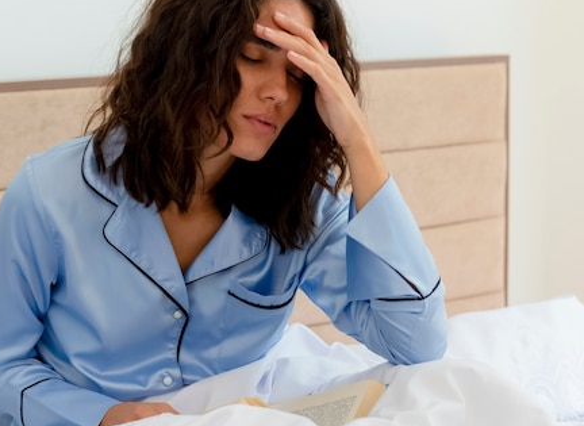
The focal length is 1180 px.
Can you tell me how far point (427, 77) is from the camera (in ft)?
9.36

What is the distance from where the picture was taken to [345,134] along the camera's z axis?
69.4 inches

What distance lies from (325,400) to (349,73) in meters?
0.53

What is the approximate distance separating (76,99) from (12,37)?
0.64ft

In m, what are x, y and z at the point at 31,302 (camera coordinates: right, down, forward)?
(-0.38, 0.13, 1.72)

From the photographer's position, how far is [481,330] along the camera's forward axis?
2350 mm

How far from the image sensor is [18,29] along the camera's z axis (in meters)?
2.46

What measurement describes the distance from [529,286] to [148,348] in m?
1.91

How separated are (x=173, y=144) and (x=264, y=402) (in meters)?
0.40

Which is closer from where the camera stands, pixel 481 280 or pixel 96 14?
pixel 96 14

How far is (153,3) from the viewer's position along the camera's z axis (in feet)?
5.84

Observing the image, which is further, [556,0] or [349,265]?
[556,0]

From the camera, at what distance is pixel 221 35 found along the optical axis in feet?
5.37

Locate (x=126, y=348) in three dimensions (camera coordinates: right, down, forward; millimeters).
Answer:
(-250, 204, 1777)

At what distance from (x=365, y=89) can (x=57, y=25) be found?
0.71 meters

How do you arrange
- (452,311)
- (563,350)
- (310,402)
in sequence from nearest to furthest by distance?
(310,402)
(563,350)
(452,311)

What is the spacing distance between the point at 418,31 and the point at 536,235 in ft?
2.51

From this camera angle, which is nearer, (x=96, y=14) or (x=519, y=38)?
(x=96, y=14)

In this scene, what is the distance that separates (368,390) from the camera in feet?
5.22

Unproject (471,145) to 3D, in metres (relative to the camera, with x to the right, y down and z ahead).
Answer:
(0.45, -0.17, 2.97)

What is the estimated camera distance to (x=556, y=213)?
346 centimetres

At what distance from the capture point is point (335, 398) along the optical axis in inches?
63.2

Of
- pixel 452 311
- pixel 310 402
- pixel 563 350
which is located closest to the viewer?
pixel 310 402
